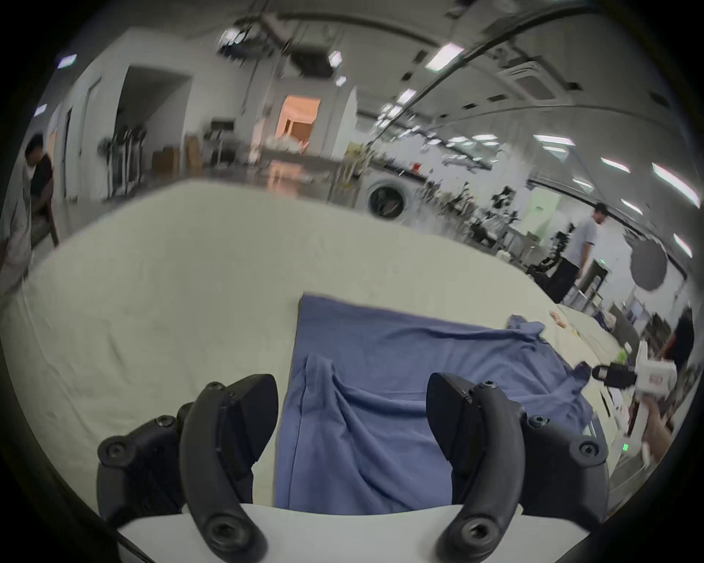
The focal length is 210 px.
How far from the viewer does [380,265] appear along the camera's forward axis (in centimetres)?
52.4

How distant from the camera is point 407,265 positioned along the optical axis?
1.854 ft

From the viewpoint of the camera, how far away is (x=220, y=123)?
11.446ft

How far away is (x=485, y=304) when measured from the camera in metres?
0.515

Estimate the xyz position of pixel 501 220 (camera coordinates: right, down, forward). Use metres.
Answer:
(3.673, -1.522, 4.114)

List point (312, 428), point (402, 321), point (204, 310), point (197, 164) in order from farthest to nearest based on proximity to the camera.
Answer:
point (197, 164) → point (402, 321) → point (204, 310) → point (312, 428)

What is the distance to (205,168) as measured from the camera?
3875 millimetres

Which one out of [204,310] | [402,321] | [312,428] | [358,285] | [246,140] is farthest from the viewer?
[246,140]

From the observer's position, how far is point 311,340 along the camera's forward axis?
0.887 feet

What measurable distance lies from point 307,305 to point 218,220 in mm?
404

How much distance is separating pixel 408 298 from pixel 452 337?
4.99 inches

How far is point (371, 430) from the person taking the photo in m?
0.192

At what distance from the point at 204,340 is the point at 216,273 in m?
0.147

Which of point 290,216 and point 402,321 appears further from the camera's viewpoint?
point 290,216

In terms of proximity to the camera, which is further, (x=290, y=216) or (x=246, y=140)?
(x=246, y=140)

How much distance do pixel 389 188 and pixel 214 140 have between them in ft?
16.969

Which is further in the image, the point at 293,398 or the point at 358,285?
the point at 358,285

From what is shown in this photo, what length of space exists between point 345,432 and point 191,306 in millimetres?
272

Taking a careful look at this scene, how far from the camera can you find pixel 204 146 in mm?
3727

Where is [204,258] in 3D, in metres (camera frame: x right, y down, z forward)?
(-0.295, -0.047, 0.344)

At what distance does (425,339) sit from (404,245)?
0.440m

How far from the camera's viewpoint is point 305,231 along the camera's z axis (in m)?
0.569

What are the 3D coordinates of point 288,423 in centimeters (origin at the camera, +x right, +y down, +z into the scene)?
(-6.6, 14.6, 17.5)
